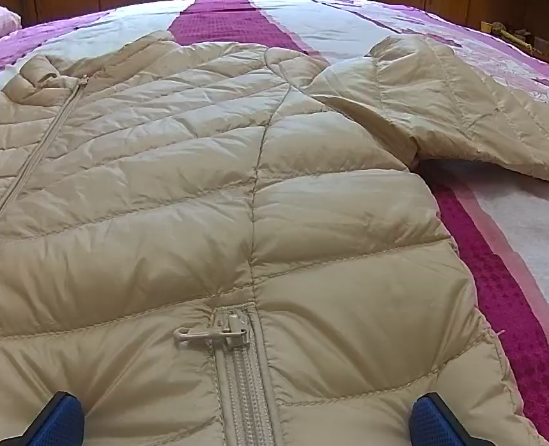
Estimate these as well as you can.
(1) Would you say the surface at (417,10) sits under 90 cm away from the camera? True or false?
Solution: false
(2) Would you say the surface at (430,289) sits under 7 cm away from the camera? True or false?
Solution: false
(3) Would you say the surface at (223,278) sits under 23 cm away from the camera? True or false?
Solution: true
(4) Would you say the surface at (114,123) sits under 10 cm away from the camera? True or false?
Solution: false
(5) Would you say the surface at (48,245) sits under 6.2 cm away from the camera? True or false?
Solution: false
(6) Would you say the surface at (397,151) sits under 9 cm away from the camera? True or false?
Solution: false
